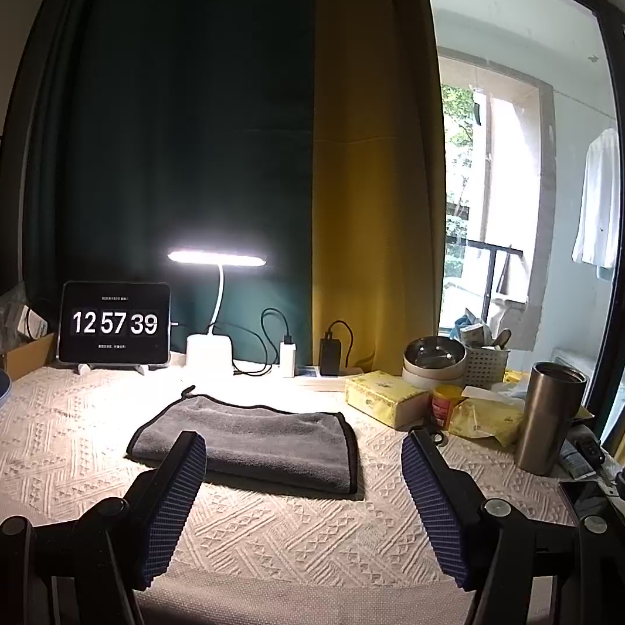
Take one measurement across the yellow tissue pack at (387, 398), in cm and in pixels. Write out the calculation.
True size ≈ 15.1 cm
Edge pixels: (347, 378), (424, 417)
Apparent size = √((424 − 347)² + (417 − 378)²) = 86 px
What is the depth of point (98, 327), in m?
0.66
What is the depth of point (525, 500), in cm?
36.6
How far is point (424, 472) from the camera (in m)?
0.09
